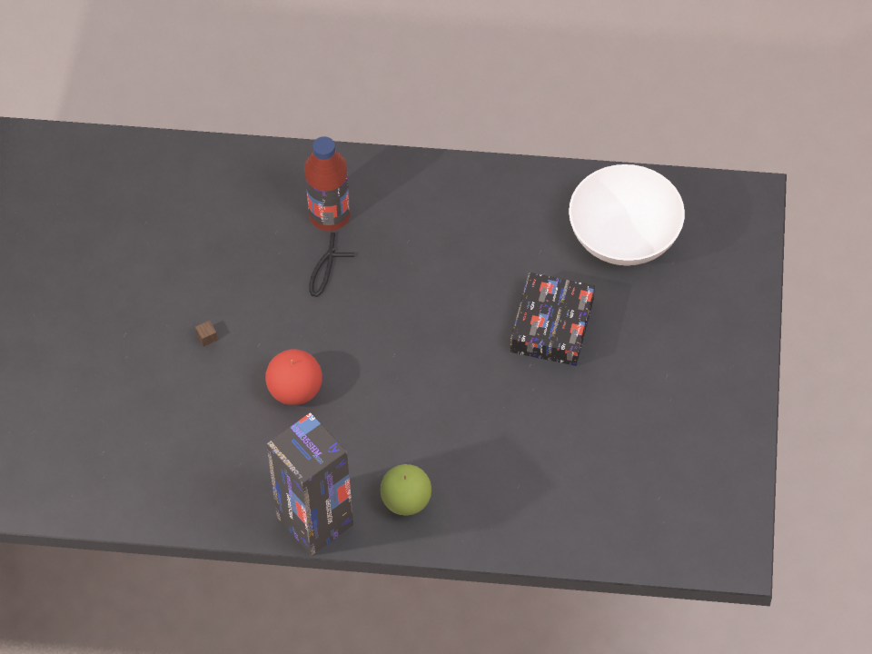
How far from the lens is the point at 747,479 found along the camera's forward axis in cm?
347.2

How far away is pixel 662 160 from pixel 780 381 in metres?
0.497

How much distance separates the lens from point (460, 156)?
147.70 inches

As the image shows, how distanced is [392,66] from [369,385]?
1.375m

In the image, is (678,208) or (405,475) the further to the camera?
(678,208)

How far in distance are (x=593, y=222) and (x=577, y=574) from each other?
0.548 m

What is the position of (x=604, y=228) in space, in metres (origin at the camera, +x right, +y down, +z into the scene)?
(0.238, -0.139, 3.679)

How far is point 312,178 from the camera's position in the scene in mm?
3590

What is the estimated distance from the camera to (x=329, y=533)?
341.0 centimetres

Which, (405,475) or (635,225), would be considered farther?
(635,225)

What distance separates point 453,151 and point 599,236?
0.256 metres

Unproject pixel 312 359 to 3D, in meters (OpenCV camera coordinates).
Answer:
(-0.167, 0.043, 3.510)

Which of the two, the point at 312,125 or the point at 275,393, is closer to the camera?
the point at 275,393

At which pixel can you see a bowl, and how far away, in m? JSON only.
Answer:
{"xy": [626, 214], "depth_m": 3.690}

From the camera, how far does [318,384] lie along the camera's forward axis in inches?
138.12

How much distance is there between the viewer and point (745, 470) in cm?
347.9

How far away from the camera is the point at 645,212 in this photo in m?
3.687

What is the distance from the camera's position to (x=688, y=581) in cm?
339.5
